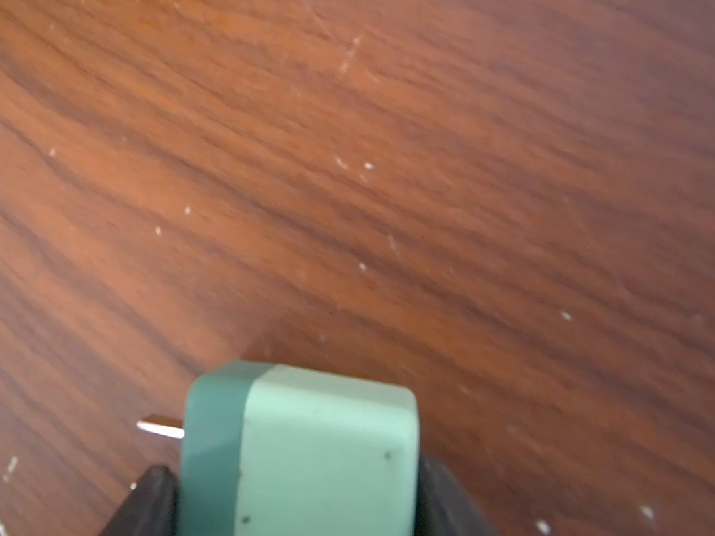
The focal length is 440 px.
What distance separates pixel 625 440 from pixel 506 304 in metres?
0.035

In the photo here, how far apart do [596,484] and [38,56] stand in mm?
190

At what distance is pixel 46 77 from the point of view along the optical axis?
12.6cm

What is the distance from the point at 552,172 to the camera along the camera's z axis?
0.117 m

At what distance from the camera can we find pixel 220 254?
4.70 inches

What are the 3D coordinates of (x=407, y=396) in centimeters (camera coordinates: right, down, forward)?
(0.9, 2.4, 9.6)

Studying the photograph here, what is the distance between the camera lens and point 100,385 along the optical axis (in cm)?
11.8

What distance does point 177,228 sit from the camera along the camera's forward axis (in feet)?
0.394

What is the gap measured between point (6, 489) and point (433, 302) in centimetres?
13.2

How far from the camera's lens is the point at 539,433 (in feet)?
0.369

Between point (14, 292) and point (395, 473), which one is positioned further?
point (14, 292)

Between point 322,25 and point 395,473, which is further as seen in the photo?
point 322,25

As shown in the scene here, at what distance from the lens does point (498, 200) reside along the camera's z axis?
117mm

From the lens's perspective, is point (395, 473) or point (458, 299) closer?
point (395, 473)

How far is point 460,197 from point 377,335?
0.126 ft

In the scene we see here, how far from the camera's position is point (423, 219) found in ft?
0.385

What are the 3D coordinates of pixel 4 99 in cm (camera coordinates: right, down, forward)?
(-11.7, -5.2, 12.6)

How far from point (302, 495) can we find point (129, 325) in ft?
0.228

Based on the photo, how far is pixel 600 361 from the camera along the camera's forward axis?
11.3 cm

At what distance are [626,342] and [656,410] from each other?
14mm

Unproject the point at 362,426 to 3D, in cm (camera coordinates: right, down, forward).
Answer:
(0.0, 2.7, 8.4)
